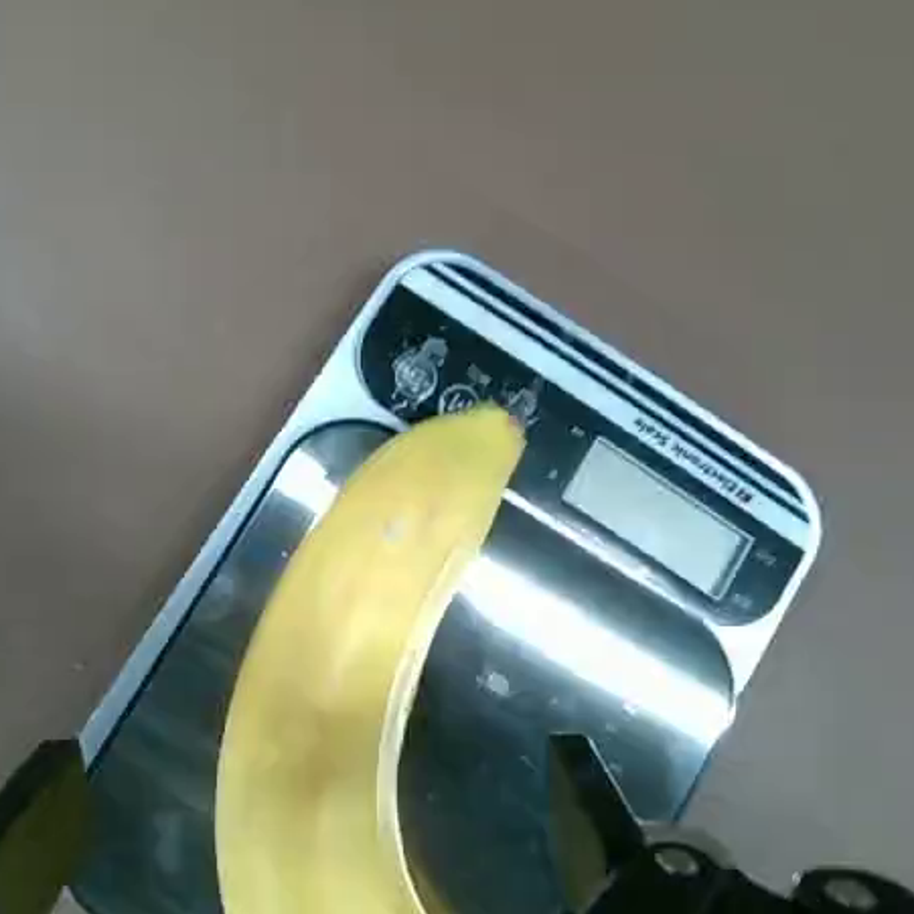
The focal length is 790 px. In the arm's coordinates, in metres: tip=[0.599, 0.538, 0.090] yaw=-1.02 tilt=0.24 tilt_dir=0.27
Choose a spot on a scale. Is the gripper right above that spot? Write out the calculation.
Scale: pixel (627, 594)
Spot straight below the gripper: (322, 731)
Error right in the image ~ 0.083 m
Error up in the image ~ 0.026 m
Image right, in the arm's axes = (cos(yaw), sin(yaw)) = (cos(-1.02), sin(-1.02)) = (0.523, -0.852)
Image up, in the arm's axes = (-sin(yaw), cos(yaw)) = (0.852, 0.523)
Move = error right * image right + error up * image up = 0.083 * (0.523, -0.852) + 0.026 * (0.852, 0.523) = (0.066, -0.057) m
Target = tip + move = (0.599, 0.538) + (0.066, -0.057) = (0.665, 0.481) m
Distance to move = sqrt(0.066**2 + (-0.057)**2) = 0.087 m
Lined up (within 0.02 m)? 0.087 >= 0.02, so no
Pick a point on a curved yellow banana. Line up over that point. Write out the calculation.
Curved yellow banana: pixel (315, 878)
Spot straight below the gripper: (322, 731)
Error right in the image ~ -0.002 m
Error up in the image ~ -0.029 m
Image right, in the arm's axes = (cos(yaw), sin(yaw)) = (cos(-1.02), sin(-1.02)) = (0.523, -0.852)
Image up, in the arm's axes = (-sin(yaw), cos(yaw)) = (0.852, 0.523)
Move = error right * image right + error up * image up = -0.002 * (0.523, -0.852) + (-0.029) * (0.852, 0.523) = (-0.026, -0.013) m
Target = tip + move = (0.599, 0.538) + (-0.026, -0.013) = (0.573, 0.525) m
Distance to move = sqrt((-0.026)**2 + (-0.013)**2) = 0.029 m
Lined up already (within 0.02 m)? 0.029 >= 0.02, so no
